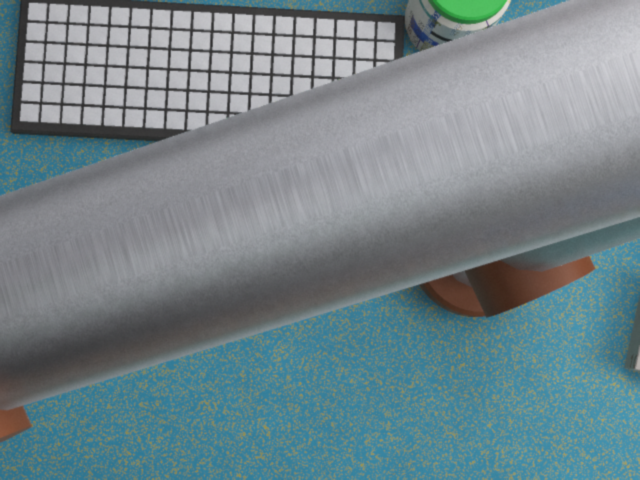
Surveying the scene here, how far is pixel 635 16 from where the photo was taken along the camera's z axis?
0.27 m

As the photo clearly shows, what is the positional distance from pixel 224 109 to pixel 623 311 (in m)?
0.41

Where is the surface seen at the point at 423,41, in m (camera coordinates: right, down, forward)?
(0.095, -0.181, 0.902)

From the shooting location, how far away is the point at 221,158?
0.29 metres

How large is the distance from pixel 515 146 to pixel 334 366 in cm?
64.7

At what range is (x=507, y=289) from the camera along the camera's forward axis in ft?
2.37

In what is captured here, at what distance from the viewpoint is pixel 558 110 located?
272mm

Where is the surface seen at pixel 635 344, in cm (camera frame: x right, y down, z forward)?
(28.7, 9.5, 89.8)

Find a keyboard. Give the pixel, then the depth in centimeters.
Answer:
(178,63), 91.0 centimeters

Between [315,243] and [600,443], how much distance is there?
2.283 ft

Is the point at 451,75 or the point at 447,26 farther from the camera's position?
the point at 447,26

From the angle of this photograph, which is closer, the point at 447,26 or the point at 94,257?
the point at 94,257

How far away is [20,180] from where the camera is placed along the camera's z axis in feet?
2.99

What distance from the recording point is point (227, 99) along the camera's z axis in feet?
2.99

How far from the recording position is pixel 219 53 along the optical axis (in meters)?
0.91

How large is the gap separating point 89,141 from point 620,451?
0.57 m

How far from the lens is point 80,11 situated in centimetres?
91.2

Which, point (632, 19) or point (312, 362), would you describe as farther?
point (312, 362)
